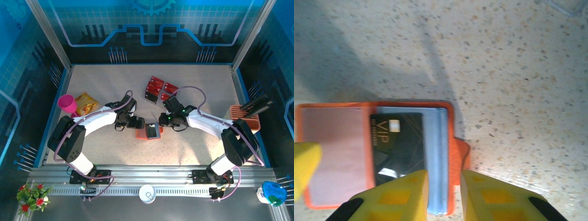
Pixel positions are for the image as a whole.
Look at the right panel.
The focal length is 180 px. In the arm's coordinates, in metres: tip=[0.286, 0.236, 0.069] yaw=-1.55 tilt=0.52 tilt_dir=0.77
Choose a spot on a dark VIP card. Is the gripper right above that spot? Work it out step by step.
Dark VIP card: pixel (397, 145)
Going straight down, the gripper lands at: (470, 148)
Offset right in the picture ≈ -0.064 m
Offset up in the picture ≈ -0.001 m
Picture right, in the arm's axes = (cos(yaw), sin(yaw)) = (cos(-1.55), sin(-1.55)) = (0.021, -1.000)
Picture up, in the arm's axes = (-sin(yaw), cos(yaw)) = (1.000, 0.021)
Move = offset right × picture right + offset up × picture up = -0.064 × (0.021, -1.000) + (-0.001) × (1.000, 0.021) = (-0.002, 0.064) m
Goal = tip + move = (0.286, 0.236) + (-0.002, 0.064) = (0.284, 0.300) m
Length of the move = √((-0.002)² + 0.064²) = 0.064 m
Lined up (within 0.02 m)? 0.064 ≥ 0.02, so no
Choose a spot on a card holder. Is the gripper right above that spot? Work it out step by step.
Card holder: pixel (335, 152)
Going straight down, the gripper lands at: (470, 148)
Offset right in the picture ≈ -0.128 m
Offset up in the picture ≈ -0.009 m
Picture right, in the arm's axes = (cos(yaw), sin(yaw)) = (cos(-1.55), sin(-1.55)) = (0.021, -1.000)
Picture up, in the arm's axes = (-sin(yaw), cos(yaw)) = (1.000, 0.021)
Move = offset right × picture right + offset up × picture up = -0.128 × (0.021, -1.000) + (-0.009) × (1.000, 0.021) = (-0.012, 0.128) m
Goal = tip + move = (0.286, 0.236) + (-0.012, 0.128) = (0.274, 0.364) m
Length of the move = √((-0.012)² + 0.128²) = 0.129 m
Lined up (within 0.02 m)? 0.129 ≥ 0.02, so no
